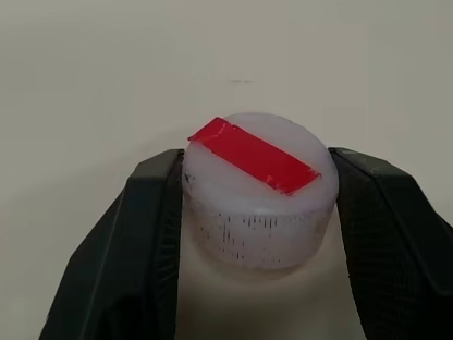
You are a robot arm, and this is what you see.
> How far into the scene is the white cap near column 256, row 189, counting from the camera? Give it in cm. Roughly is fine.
The camera is 9cm from the white cap near column 256, row 189.
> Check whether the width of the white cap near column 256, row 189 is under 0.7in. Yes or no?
no
